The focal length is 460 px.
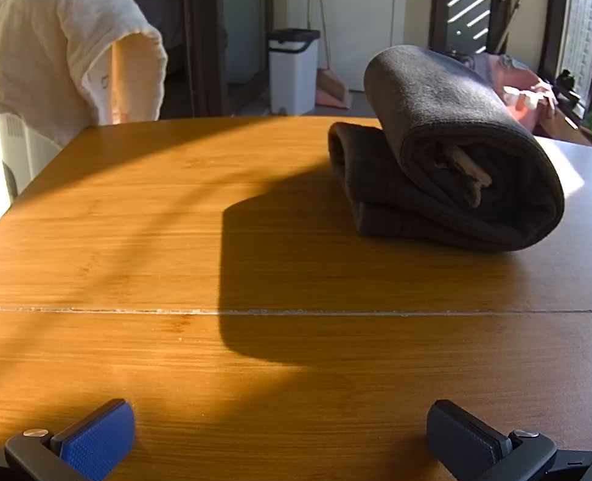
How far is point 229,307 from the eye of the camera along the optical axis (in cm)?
20.3

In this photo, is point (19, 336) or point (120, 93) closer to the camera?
point (19, 336)

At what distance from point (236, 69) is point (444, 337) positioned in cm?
228.5

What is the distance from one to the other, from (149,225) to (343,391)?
15.7 centimetres

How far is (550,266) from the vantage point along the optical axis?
0.783ft

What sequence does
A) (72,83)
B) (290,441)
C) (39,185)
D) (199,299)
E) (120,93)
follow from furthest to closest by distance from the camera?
(120,93)
(72,83)
(39,185)
(199,299)
(290,441)

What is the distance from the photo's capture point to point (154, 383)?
0.164 meters

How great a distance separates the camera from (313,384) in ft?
0.550

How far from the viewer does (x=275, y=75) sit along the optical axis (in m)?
1.995

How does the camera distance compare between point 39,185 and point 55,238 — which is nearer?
point 55,238

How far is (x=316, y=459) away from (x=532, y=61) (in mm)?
2697

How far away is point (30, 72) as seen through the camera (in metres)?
0.357

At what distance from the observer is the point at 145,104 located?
46.2cm

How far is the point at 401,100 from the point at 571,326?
0.483ft

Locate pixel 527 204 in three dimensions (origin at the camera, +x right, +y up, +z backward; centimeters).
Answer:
(13.0, 2.3, -23.3)

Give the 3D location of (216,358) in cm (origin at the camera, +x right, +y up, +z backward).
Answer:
(-3.2, -4.7, -17.7)

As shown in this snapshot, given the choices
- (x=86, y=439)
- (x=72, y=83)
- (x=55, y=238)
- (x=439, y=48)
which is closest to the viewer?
(x=86, y=439)

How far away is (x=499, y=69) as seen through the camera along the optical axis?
2011 mm

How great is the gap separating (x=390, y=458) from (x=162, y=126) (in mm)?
360

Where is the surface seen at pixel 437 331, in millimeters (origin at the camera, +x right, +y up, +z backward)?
(64, -39, -193)

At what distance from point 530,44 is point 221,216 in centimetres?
258.3

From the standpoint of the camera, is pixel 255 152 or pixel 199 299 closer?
pixel 199 299

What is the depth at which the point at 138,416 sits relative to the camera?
5.93 inches
